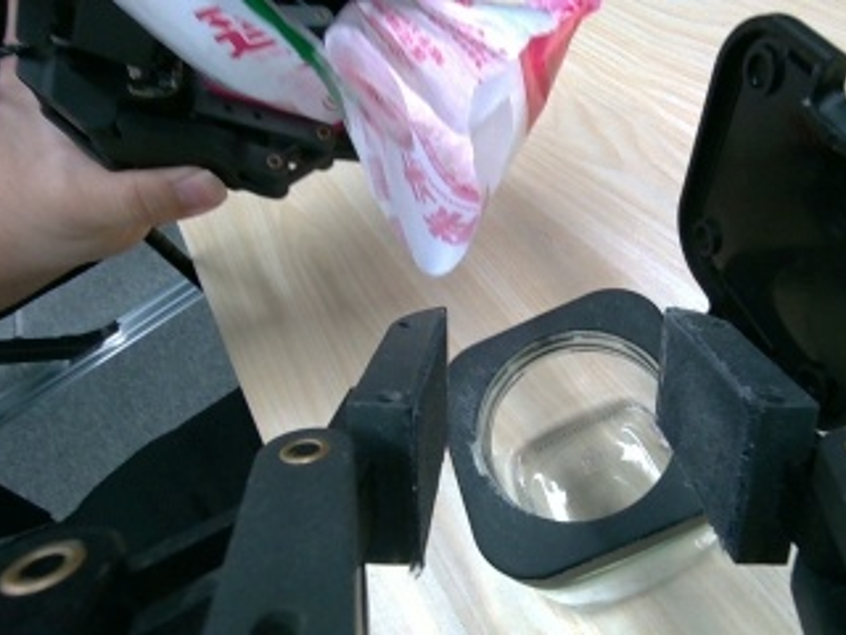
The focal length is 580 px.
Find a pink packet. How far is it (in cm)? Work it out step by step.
Location: (448, 64)
Endpoints: (325, 36), (521, 141)
Size in pixels = √((521 - 325)² + (141 - 36)²) = 222 px
Actual size ≈ 6.5 cm
Depth = focal length · actual size / size in pixels = 580 · 6.5 / 222 = 17.0 cm
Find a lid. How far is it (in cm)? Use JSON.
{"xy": [844, 223], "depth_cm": 10.8}
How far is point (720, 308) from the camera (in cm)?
16.0
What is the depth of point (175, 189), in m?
0.210
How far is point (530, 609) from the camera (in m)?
0.215
